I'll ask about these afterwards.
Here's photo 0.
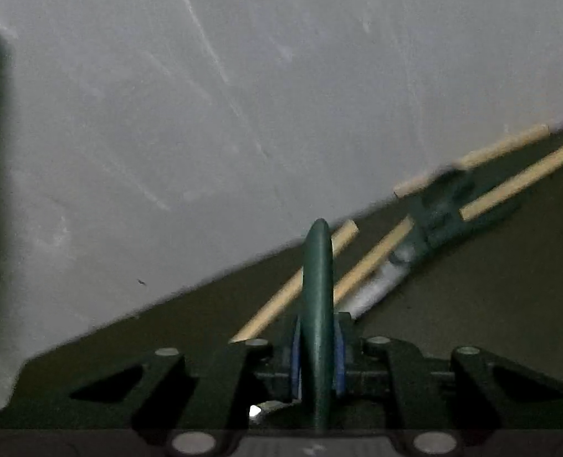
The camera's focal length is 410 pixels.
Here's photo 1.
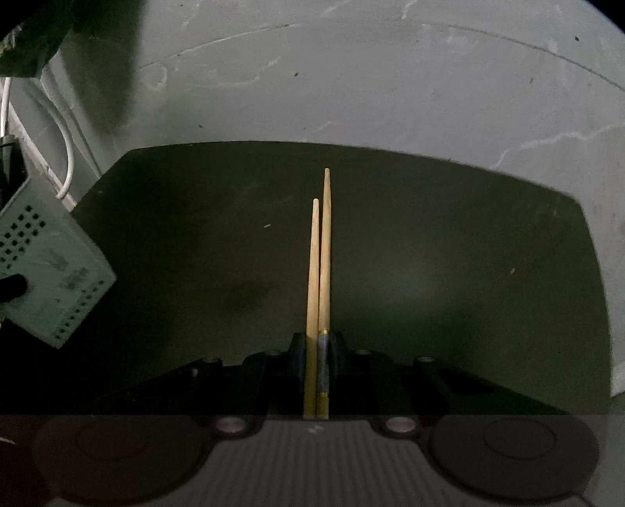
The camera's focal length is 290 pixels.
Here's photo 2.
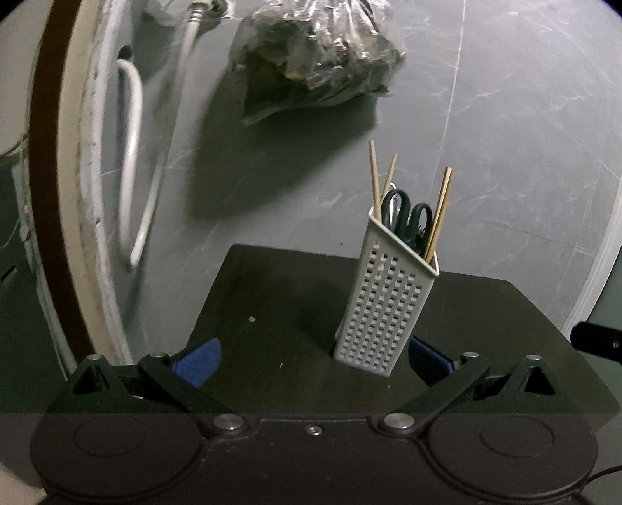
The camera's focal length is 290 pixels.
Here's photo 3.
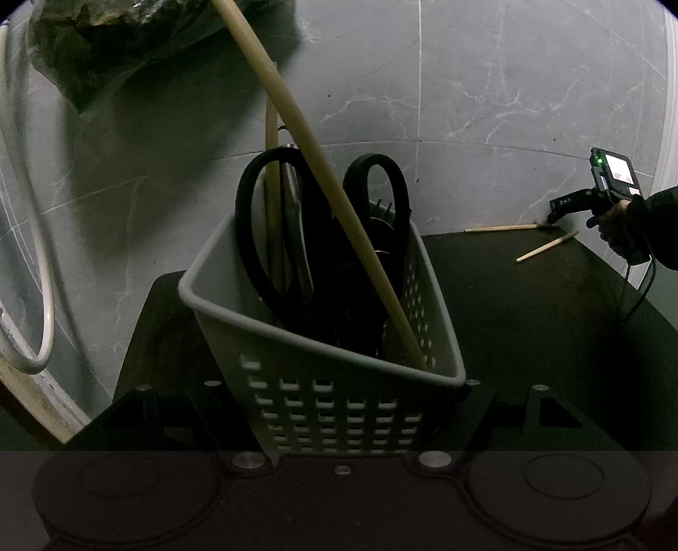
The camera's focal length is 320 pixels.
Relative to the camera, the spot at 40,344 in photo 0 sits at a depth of 39.2 cm.
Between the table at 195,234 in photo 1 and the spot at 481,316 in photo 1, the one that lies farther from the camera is the table at 195,234 in photo 1.
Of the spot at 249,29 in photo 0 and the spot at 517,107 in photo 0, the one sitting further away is the spot at 517,107 in photo 0.
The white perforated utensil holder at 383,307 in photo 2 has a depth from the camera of 27.5 cm.
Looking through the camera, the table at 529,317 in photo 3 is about 30.4 cm away.
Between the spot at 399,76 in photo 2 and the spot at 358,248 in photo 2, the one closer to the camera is the spot at 399,76 in photo 2.
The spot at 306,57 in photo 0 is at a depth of 28.1 cm.
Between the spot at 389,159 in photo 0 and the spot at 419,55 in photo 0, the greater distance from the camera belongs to the spot at 389,159 in photo 0.
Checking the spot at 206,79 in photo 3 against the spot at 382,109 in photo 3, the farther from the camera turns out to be the spot at 382,109 in photo 3.
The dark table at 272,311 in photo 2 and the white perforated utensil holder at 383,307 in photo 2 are 16.4 cm apart.
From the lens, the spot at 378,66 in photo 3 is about 29.8 cm away.
